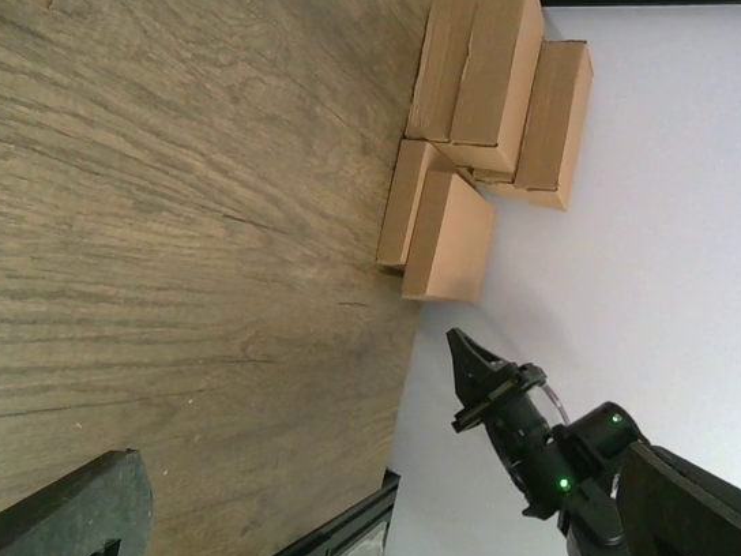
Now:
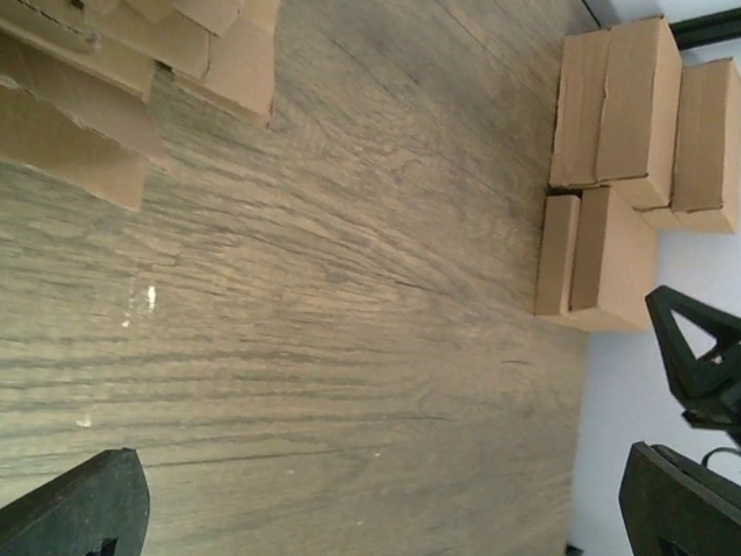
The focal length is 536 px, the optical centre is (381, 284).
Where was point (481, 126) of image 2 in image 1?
[339, 50]
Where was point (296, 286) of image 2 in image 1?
[92, 214]
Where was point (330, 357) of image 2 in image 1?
[135, 297]
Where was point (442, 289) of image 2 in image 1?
[278, 226]
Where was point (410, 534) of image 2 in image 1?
[224, 478]
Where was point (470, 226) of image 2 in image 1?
[316, 161]
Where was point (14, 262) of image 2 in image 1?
out of view
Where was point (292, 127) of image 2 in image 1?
[93, 12]
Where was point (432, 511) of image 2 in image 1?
[250, 454]
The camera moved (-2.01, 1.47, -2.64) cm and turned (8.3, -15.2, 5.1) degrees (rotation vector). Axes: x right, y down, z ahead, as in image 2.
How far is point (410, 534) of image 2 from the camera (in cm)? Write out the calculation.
Match in image 1: (224, 478)
Lens distortion: small
Corrected for the turn = (224, 478) rotated by (-8.3, 15.2, -5.1) degrees = (387, 570)
Disparity in y = 570 − 534 = 36 px
Pixels from centre = 570 − 284 = 286 px
Depth = (focal length × move down − pixels from centre × move ahead) ÷ disparity = (536 × 1.47 − 286 × (-2.64)) ÷ 36 = (787.92 − (-755.04)) ÷ 36 = 1542.96 ÷ 36 = 42.9 cm
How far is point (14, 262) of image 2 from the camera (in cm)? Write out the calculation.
Match in image 1: out of view, so can't triangulate
Depth by eye ≈ 21.6 cm
